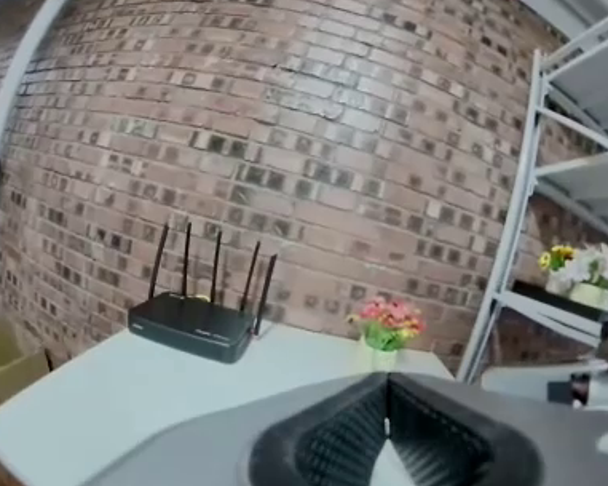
What is the depth value of the red-brown brick wall at column 300, row 135 (cm)?
The red-brown brick wall at column 300, row 135 sits about 64.8 cm away.

how far between the spot at pixel column 182, row 413 and the red-brown brick wall at column 300, row 135
(in cm)
About 65.8 cm.

what depth is the spot at pixel column 161, row 219 at
(in cm)
Roughly 70.0 cm from the viewpoint.

i need the depth for the spot at pixel column 431, row 184
(in cm)
The depth is 61.4 cm.

Which lies at the greater depth: the spot at pixel column 209, row 326 or the spot at pixel column 361, row 280?
My answer is the spot at pixel column 361, row 280.

Less than 20 cm from the camera: is that where the spot at pixel column 182, row 413 is?
No.

please estimate depth for the spot at pixel column 192, row 152
(in cm)
Roughly 68.2 cm.

